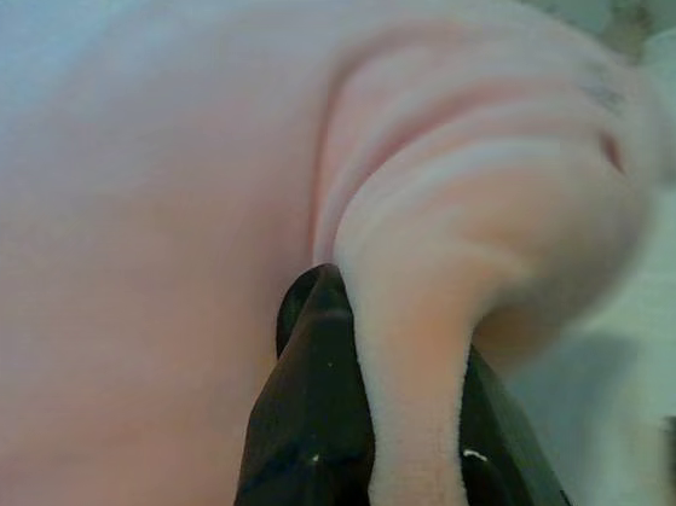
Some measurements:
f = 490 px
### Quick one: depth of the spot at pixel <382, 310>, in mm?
roughly 66 millimetres

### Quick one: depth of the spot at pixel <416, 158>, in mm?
roughly 98 millimetres

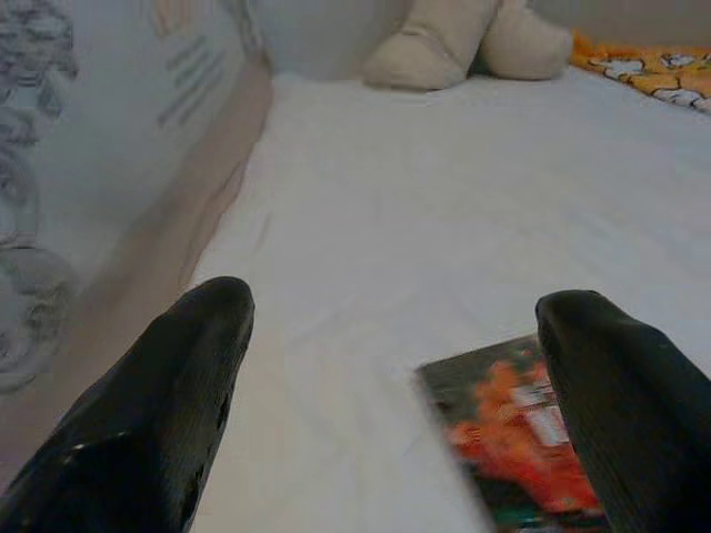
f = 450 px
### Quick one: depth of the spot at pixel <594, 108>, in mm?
roughly 860 millimetres

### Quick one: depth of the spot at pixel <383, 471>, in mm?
roughly 269 millimetres

